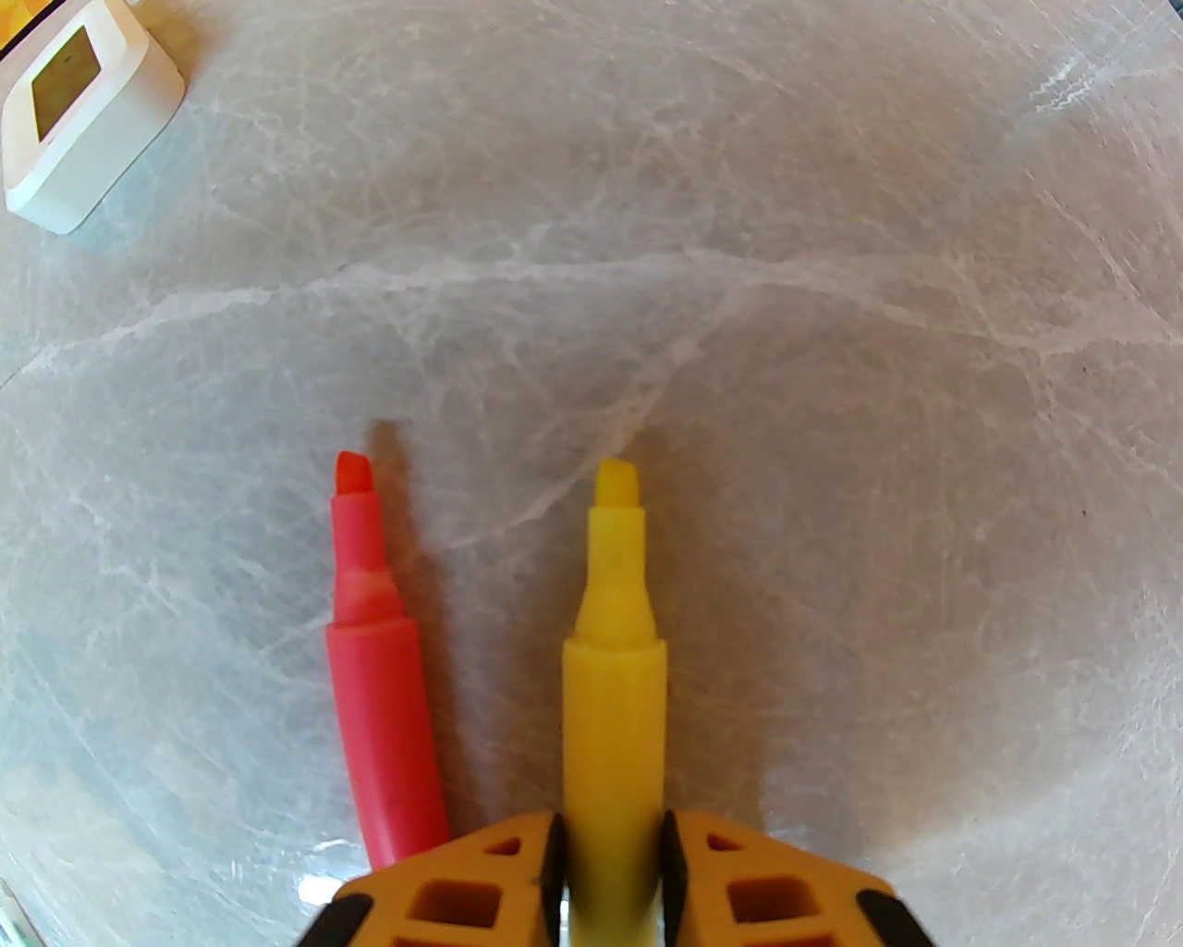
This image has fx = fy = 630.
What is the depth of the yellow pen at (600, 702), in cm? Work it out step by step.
Real size ≈ 1.5 cm
Opposite edges: (562, 702), (667, 702)
Size in the image = 667 − 562 = 105 px
Distance = focal length × real size ÷ size in the image = 630 × 1.5 ÷ 105 = 9.0 cm
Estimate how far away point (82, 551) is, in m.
0.098
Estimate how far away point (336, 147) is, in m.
0.097
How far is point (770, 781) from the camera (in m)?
0.094
